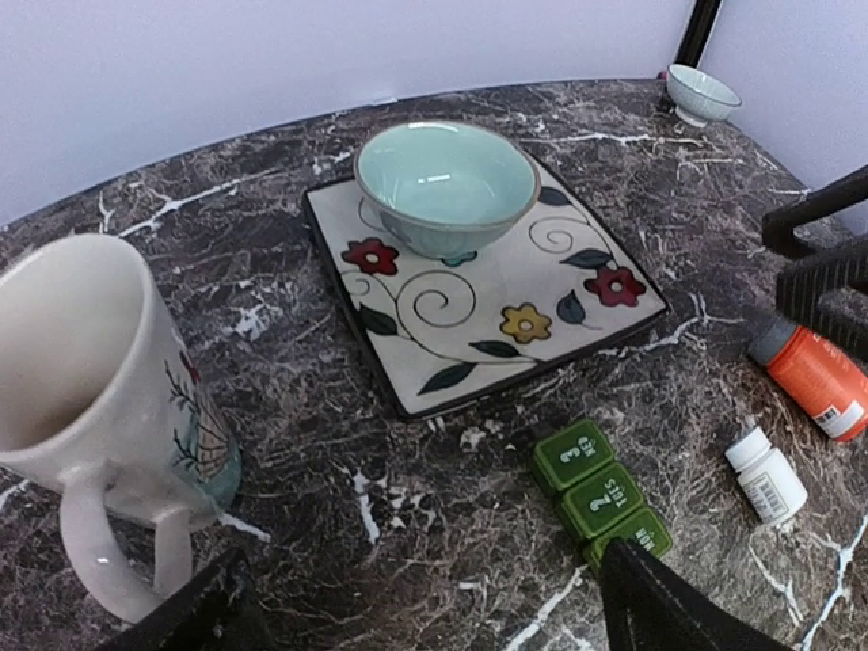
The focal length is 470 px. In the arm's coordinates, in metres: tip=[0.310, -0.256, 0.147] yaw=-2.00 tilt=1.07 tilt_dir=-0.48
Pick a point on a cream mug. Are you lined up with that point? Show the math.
Cream mug: pixel (113, 423)
Spot straight below the gripper: (408, 607)
Error right in the image ≈ -0.093 m
Error up in the image ≈ 0.035 m
Image right, in the arm's axes = (cos(yaw), sin(yaw)) = (cos(-2.00), sin(-2.00)) = (-0.416, -0.909)
Image up, in the arm's axes = (-sin(yaw), cos(yaw)) = (0.909, -0.416)
Move = error right × image right + error up × image up = -0.093 × (-0.416, -0.909) + 0.035 × (0.909, -0.416) = (0.071, 0.070) m
New position = tip + move = (0.310, -0.256) + (0.071, 0.070) = (0.381, -0.186) m
Length of the move = √(0.071² + 0.070²) = 0.100 m
Lined up (within 0.02 m)? 0.100 ≥ 0.02, so no
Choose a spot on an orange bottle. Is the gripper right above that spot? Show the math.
Orange bottle: pixel (811, 369)
Spot straight below the gripper: (408, 607)
Error right in the image ≈ 0.276 m
Error up in the image ≈ 0.110 m
Image right, in the arm's axes = (cos(yaw), sin(yaw)) = (cos(-2.00), sin(-2.00)) = (-0.416, -0.909)
Image up, in the arm's axes = (-sin(yaw), cos(yaw)) = (0.909, -0.416)
Move = error right × image right + error up × image up = 0.276 × (-0.416, -0.909) + 0.110 × (0.909, -0.416) = (-0.015, -0.297) m
New position = tip + move = (0.310, -0.256) + (-0.015, -0.297) = (0.295, -0.553) m
Length of the move = √((-0.015)² + (-0.297)²) = 0.297 m
Lined up (within 0.02 m)? 0.297 ≥ 0.02, so no
